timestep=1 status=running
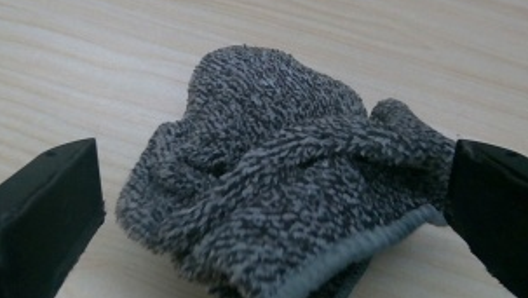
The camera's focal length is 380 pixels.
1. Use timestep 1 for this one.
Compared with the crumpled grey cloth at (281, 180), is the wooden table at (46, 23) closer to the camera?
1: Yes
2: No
2
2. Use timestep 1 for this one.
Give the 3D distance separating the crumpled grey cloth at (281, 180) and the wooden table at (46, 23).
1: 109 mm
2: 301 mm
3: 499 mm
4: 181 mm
4
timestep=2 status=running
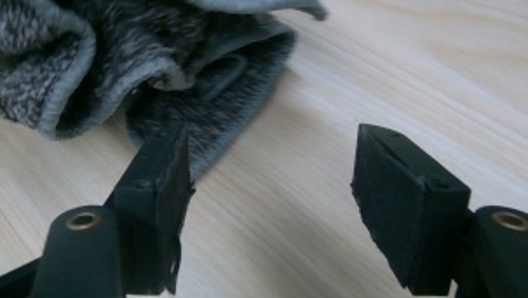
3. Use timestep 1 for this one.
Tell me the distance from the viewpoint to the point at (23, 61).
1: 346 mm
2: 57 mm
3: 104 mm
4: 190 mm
4
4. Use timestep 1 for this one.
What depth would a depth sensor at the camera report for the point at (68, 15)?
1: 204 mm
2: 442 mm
1
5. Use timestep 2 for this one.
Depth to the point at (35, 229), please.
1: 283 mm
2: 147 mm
2
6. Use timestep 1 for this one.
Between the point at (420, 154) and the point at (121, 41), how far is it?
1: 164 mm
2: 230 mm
1
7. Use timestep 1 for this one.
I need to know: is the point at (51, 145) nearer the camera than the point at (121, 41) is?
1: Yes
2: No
1
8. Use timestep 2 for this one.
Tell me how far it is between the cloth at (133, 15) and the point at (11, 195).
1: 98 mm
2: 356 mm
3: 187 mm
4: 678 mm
1
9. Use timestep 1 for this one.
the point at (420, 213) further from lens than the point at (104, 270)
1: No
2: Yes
1
